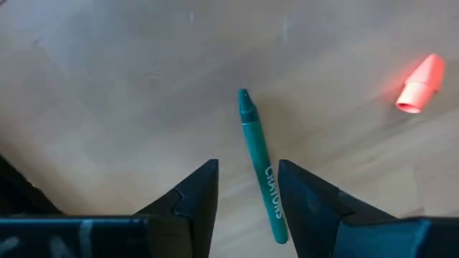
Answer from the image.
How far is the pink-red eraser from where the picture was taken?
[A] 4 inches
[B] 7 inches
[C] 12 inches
A
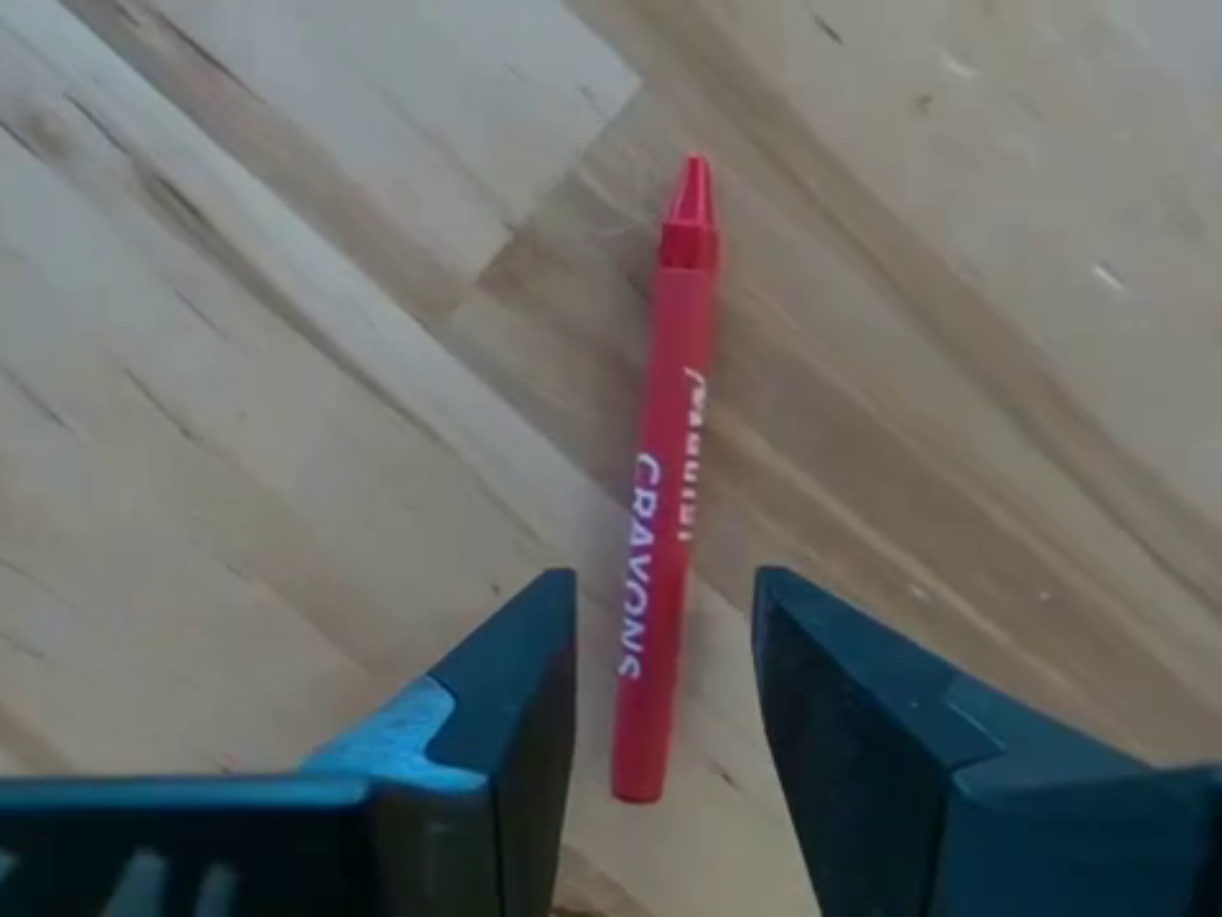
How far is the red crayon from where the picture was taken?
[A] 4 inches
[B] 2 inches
A
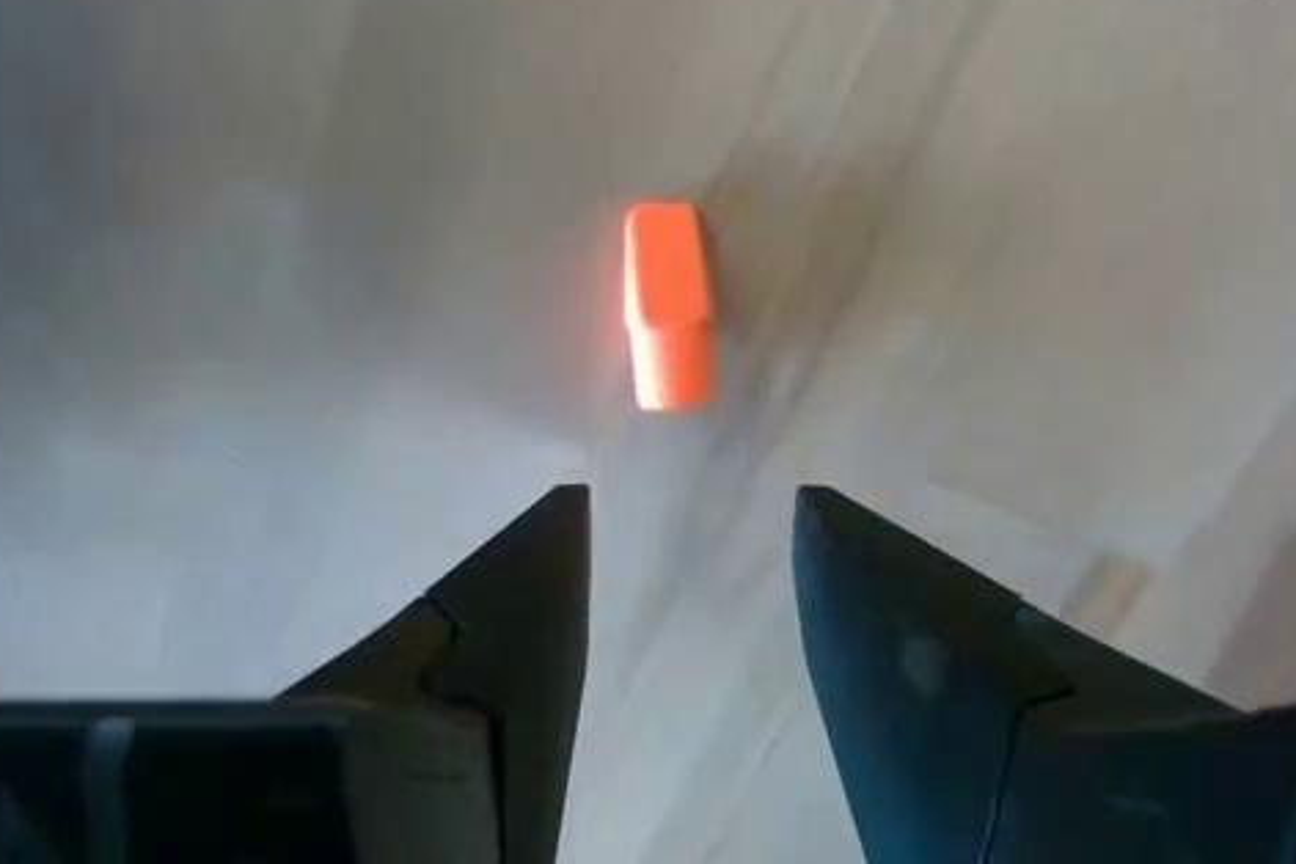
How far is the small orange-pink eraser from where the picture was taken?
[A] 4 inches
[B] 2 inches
A
